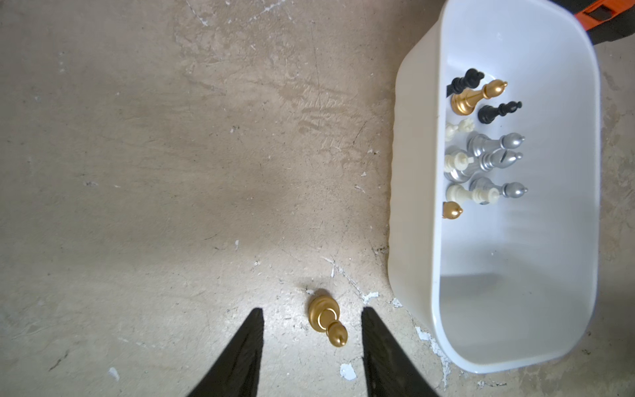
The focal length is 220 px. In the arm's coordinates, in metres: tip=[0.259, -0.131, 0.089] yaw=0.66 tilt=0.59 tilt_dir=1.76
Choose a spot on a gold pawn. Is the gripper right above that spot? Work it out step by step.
Gold pawn: at (322, 308)
Going straight down, the gripper lands at: (285, 270)
Error right in the picture ≈ 0.027 m
Error up in the picture ≈ -0.026 m
Picture right, in the arm's axes = (cos(yaw), sin(yaw)) = (cos(0.66), sin(0.66)) = (0.790, 0.613)
Picture up, in the arm's axes = (-sin(yaw), cos(yaw)) = (-0.613, 0.790)
Move = error right · picture right + error up · picture up = 0.027 · (0.790, 0.613) + (-0.026) · (-0.613, 0.790) = (0.037, -0.004) m
New position = tip + move = (0.259, -0.131) + (0.037, -0.004) = (0.296, -0.135) m
Distance to move = √(0.037² + (-0.004)²) = 0.037 m
Lined up (within 0.02 m)? 0.037 ≥ 0.02, so no
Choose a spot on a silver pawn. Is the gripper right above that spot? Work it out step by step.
Silver pawn: at (481, 145)
Going straight down, the gripper lands at: (285, 270)
Error right in the picture ≈ 0.187 m
Error up in the picture ≈ 0.099 m
Picture right, in the arm's axes = (cos(yaw), sin(yaw)) = (cos(0.66), sin(0.66)) = (0.790, 0.613)
Picture up, in the arm's axes = (-sin(yaw), cos(yaw)) = (-0.613, 0.790)
Move = error right · picture right + error up · picture up = 0.187 · (0.790, 0.613) + 0.099 · (-0.613, 0.790) = (0.087, 0.193) m
New position = tip + move = (0.259, -0.131) + (0.087, 0.193) = (0.346, 0.062) m
Distance to move = √(0.087² + 0.193²) = 0.212 m
Lined up (within 0.02 m)? 0.212 ≥ 0.02, so no
